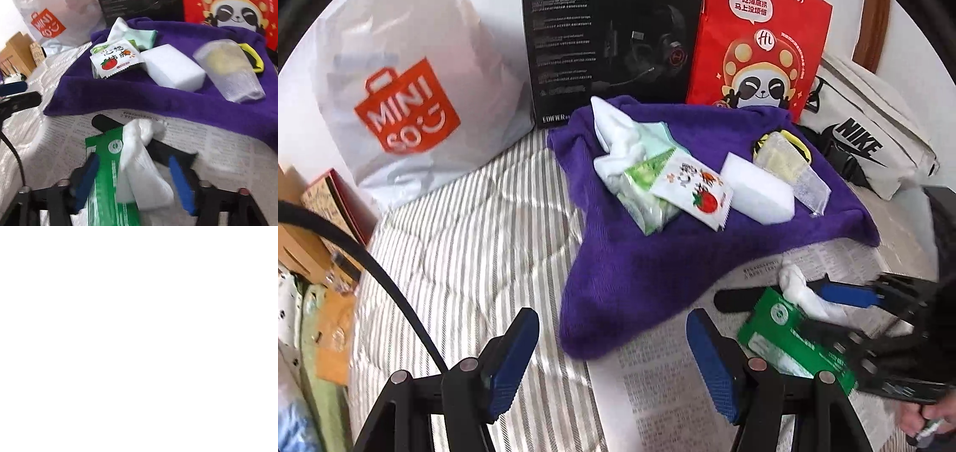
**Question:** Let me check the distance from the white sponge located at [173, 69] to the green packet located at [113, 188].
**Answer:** 148 mm.

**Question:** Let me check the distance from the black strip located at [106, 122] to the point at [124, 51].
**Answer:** 105 mm.

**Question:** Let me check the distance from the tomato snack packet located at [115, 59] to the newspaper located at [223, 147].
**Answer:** 176 mm.

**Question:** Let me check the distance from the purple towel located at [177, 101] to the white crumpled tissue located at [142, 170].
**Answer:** 78 mm.

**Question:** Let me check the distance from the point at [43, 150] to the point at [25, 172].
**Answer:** 54 mm.

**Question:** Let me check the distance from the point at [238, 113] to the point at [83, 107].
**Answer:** 197 mm.

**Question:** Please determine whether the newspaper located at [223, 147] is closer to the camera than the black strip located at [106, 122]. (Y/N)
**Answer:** Y.

